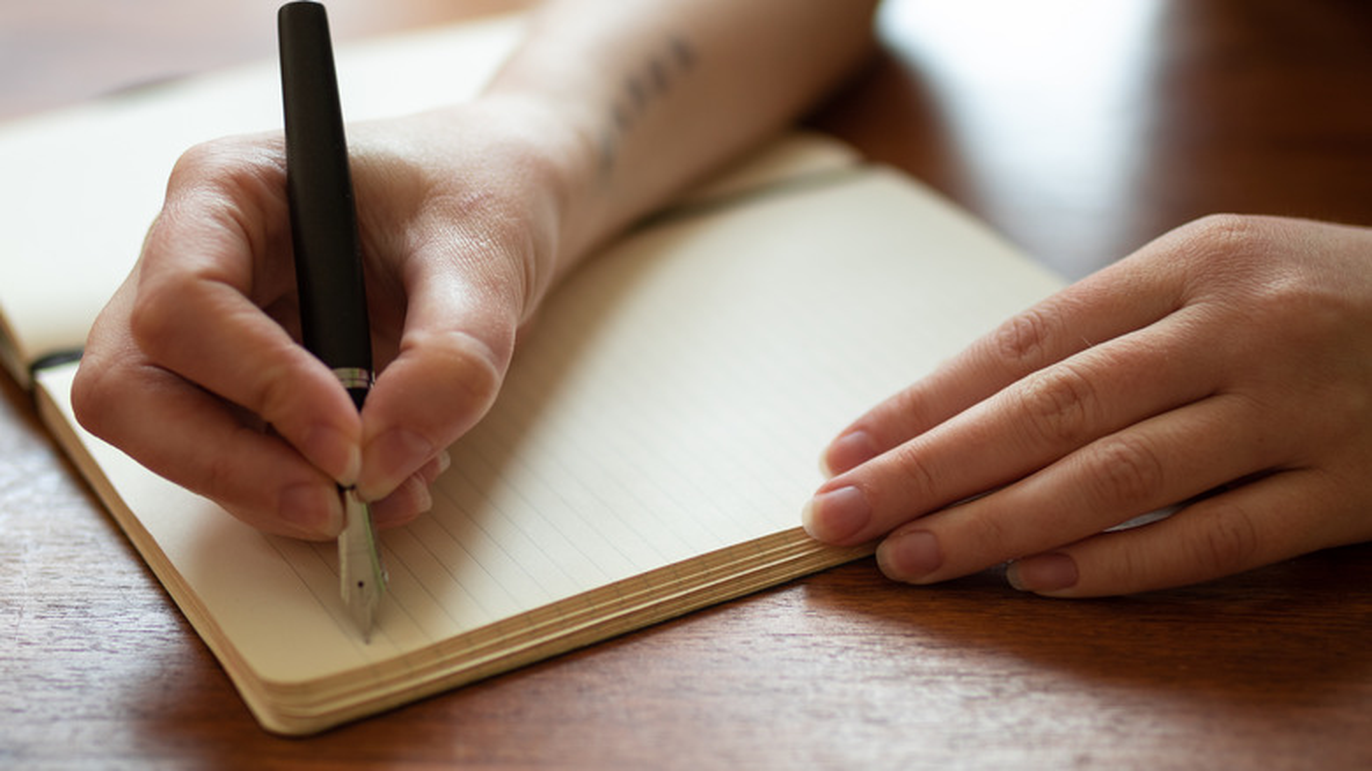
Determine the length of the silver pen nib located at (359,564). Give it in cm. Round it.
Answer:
3
